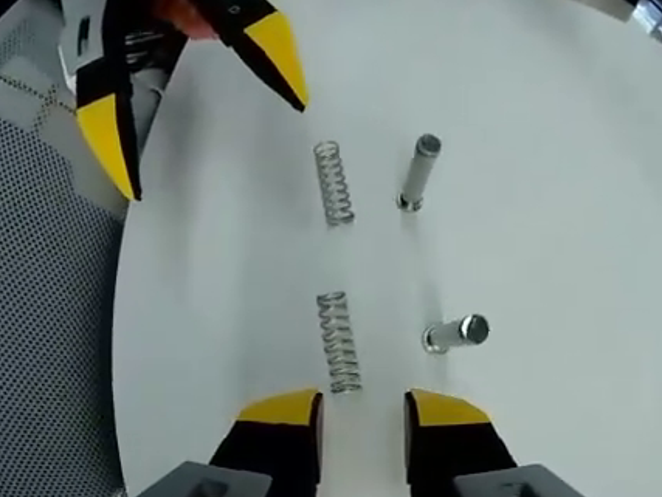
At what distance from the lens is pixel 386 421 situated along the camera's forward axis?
0.151 meters

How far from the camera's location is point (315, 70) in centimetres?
24.2

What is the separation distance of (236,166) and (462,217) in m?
0.150

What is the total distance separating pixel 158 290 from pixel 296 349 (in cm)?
9.4

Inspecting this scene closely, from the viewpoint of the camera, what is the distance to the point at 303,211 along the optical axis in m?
0.196

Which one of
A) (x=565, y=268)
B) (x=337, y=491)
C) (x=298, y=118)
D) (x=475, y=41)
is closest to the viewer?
(x=337, y=491)

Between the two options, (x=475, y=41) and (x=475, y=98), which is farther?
(x=475, y=41)

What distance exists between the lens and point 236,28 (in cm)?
12.3

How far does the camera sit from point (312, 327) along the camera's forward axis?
0.562ft

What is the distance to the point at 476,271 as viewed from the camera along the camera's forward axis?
177 mm

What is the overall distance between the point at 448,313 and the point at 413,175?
0.077 meters

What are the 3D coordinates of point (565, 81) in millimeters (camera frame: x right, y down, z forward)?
(234, -173, 239)

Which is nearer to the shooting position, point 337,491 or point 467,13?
point 337,491

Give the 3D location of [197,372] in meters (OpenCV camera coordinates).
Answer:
(-0.076, 0.069, 0.165)

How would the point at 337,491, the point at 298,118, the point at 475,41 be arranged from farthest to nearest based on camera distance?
the point at 475,41 > the point at 298,118 > the point at 337,491

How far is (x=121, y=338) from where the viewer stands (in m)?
0.174

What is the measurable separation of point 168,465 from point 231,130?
0.227 meters

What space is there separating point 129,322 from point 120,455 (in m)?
0.091

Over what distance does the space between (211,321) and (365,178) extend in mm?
126

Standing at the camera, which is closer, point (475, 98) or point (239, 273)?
point (239, 273)

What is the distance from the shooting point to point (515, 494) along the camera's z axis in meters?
0.041

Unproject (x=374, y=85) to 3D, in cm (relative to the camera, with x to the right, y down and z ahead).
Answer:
(3.2, -12.7, 23.2)

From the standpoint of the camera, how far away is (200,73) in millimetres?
253
